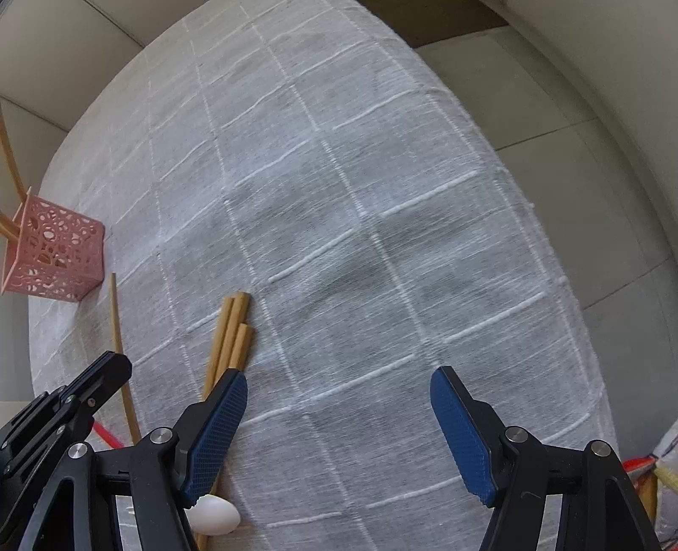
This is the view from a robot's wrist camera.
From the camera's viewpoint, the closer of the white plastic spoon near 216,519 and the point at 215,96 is the white plastic spoon near 216,519.
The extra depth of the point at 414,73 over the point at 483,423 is 10.1 cm.
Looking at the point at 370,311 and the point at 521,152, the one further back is the point at 521,152.
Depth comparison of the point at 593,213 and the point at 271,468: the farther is the point at 593,213.
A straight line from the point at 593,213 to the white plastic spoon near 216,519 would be 60.0 cm long.
